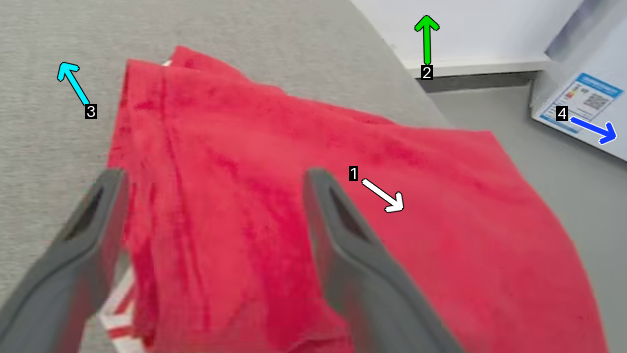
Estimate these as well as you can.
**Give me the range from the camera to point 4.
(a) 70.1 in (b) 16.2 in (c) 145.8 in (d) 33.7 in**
d

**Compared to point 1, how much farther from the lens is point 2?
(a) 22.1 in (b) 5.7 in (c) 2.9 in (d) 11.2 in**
a

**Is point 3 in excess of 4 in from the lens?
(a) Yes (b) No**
a

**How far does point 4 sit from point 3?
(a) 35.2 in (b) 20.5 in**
a

